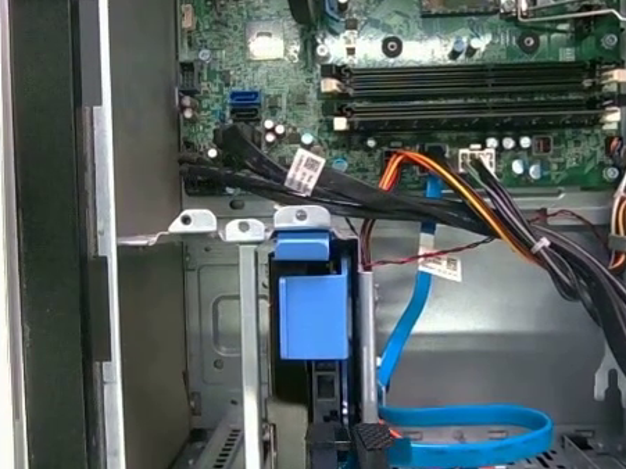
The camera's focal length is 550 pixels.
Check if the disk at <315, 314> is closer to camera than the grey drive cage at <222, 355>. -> Yes.
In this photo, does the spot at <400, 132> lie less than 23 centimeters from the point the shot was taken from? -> No.
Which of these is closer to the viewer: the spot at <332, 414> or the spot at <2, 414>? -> The spot at <332, 414>.
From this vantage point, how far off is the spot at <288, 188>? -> About 24.9 centimeters.
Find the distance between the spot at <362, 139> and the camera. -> About 30.5 centimeters.
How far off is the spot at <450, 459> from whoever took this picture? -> About 16.2 centimeters.
